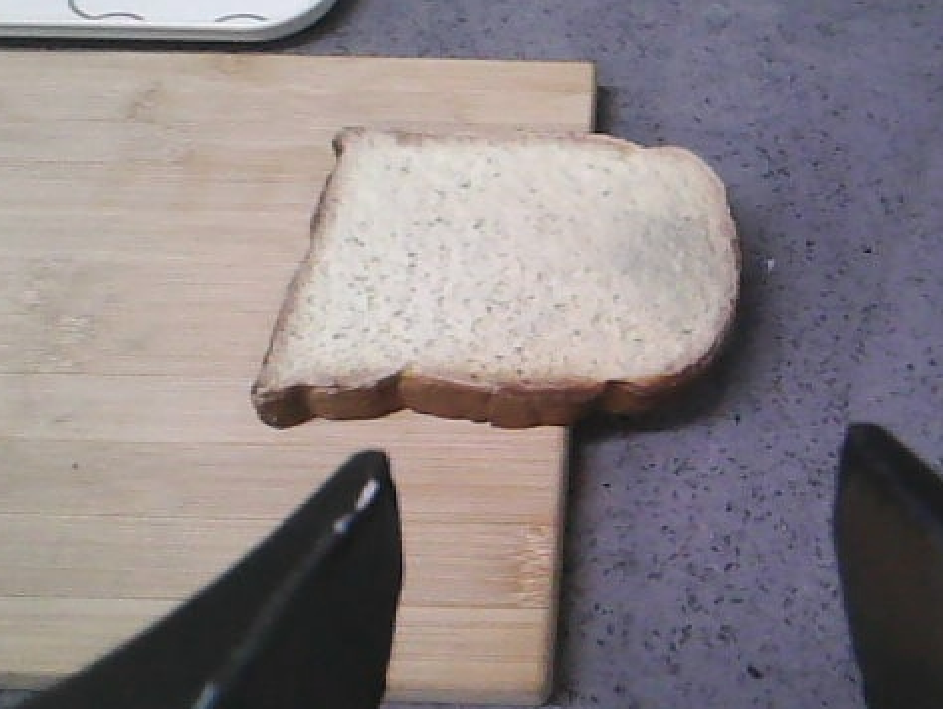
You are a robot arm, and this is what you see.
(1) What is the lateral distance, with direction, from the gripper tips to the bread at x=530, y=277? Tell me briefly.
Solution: Something like 2.8 cm left.
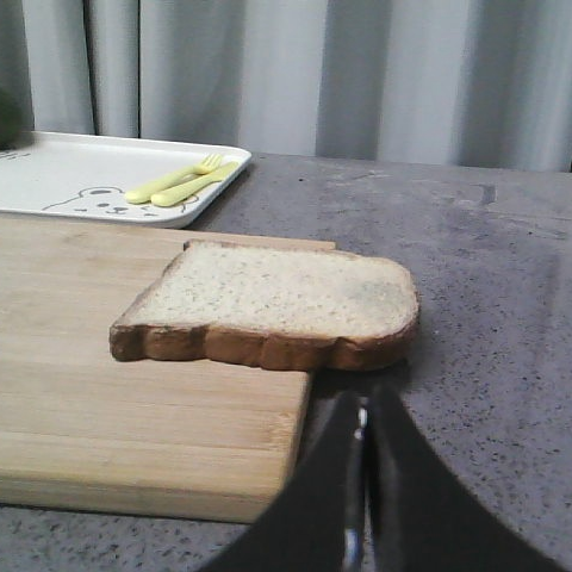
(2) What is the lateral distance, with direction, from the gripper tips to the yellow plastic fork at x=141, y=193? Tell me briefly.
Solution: Something like 19.6 cm left.
